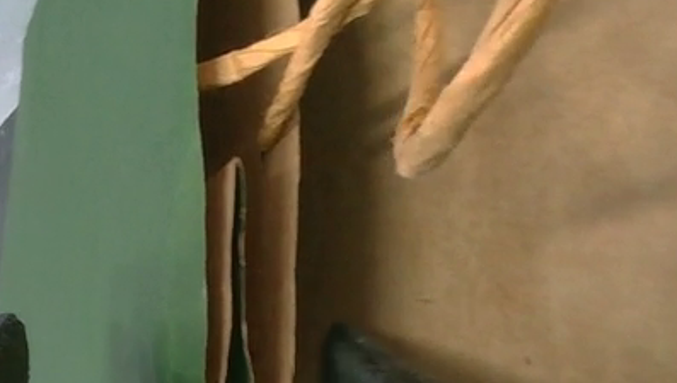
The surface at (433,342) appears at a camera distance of 11.8 cm.
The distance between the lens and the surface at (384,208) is 13.2 cm.
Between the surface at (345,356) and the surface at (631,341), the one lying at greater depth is the surface at (345,356).
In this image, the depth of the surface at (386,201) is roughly 13.2 cm.
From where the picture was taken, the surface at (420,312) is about 12.2 cm away.
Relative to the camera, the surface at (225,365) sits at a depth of 11.9 cm.
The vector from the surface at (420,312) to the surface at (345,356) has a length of 1.4 cm.
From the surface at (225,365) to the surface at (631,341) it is 5.9 cm.
